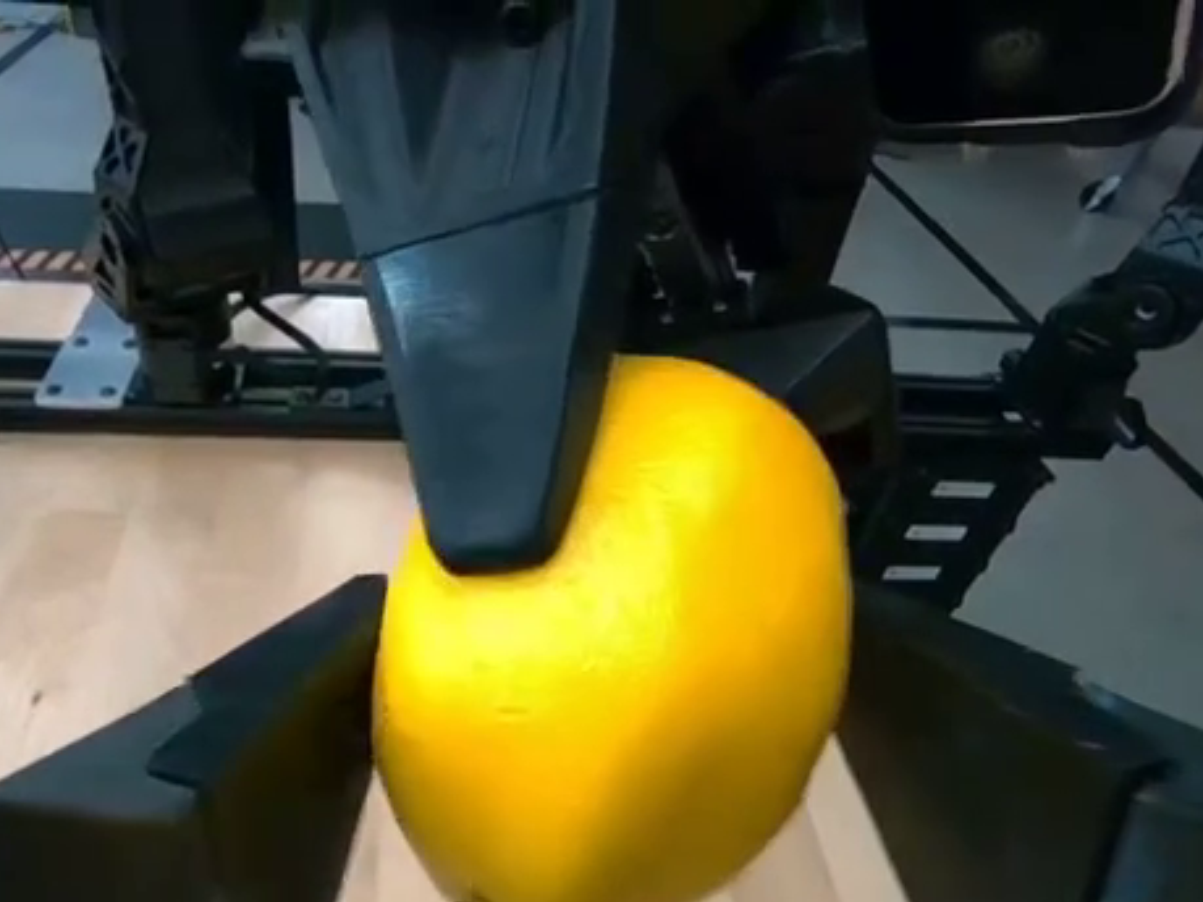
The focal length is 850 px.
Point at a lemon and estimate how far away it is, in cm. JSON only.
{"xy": [609, 685], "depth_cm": 7.4}
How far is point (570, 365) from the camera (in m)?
0.080
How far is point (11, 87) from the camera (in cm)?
333.1
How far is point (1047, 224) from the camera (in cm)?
349.7
